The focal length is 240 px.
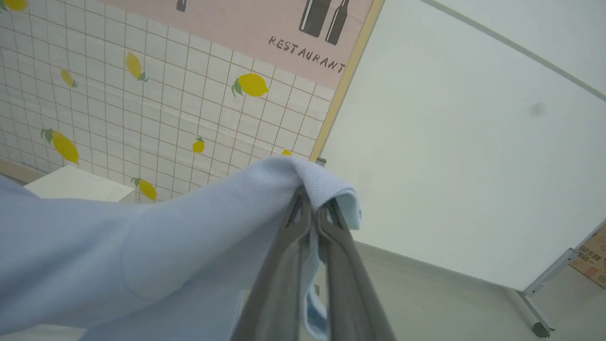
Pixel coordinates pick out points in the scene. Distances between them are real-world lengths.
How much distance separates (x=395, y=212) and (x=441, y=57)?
52.6 centimetres

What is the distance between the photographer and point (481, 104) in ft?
2.273

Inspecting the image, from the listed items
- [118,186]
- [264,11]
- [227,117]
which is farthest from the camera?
[118,186]

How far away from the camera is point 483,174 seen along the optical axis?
0.792 meters

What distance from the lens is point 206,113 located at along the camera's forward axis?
0.591 m

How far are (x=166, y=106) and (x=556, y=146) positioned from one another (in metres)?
1.176

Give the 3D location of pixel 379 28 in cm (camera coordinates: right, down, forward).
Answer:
(20.2, -37.4, 61.8)

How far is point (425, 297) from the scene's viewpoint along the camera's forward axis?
3.050ft

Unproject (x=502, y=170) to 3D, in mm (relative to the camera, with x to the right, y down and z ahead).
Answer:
(673, -2, 780)

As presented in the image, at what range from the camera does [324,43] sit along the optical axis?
1.668ft

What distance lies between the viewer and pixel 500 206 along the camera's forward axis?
84.4 cm

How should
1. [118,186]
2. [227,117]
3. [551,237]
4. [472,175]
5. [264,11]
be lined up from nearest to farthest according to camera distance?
1. [264,11]
2. [227,117]
3. [118,186]
4. [472,175]
5. [551,237]

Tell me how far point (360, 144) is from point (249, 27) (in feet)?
1.512

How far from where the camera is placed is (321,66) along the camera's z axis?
0.529 metres

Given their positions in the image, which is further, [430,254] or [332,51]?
[430,254]

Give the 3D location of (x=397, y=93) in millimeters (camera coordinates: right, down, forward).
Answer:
(278, -226, 692)

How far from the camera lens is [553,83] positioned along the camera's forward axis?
0.654 meters

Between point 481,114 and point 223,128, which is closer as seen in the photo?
point 223,128

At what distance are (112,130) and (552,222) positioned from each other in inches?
59.55

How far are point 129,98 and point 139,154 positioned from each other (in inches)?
6.08

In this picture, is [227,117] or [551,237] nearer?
[227,117]

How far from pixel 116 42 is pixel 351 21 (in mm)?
530

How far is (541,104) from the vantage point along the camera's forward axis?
2.235ft
